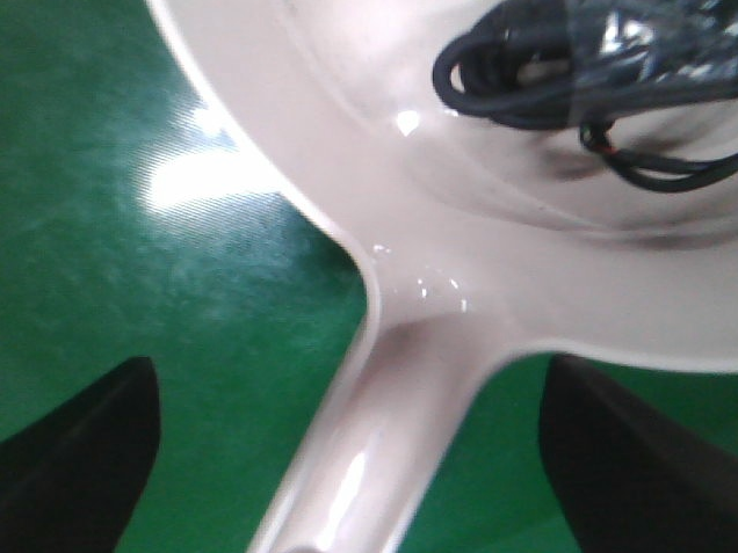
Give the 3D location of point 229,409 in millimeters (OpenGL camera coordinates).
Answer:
(-52, -49, -213)

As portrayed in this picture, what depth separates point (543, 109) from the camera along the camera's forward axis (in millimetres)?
137

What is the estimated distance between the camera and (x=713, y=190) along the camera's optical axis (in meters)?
0.17

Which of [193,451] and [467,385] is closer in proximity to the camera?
[467,385]

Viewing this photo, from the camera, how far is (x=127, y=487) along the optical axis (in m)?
0.10

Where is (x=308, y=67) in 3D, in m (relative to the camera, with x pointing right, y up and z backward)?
(-0.018, 0.060, -0.162)

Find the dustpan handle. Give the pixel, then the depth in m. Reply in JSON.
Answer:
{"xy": [382, 439], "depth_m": 0.182}

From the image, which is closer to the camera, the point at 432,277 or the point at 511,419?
the point at 432,277

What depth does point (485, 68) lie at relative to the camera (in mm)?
140

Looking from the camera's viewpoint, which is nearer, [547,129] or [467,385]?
[547,129]

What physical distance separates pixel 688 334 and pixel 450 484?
0.372 ft

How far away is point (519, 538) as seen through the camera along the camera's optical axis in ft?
0.71

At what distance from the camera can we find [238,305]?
0.649 feet

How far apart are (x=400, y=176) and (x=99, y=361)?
0.428 ft

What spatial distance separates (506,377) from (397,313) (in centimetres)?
7.4

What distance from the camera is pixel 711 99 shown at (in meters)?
0.13

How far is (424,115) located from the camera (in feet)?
0.54

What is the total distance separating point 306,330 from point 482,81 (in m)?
0.10
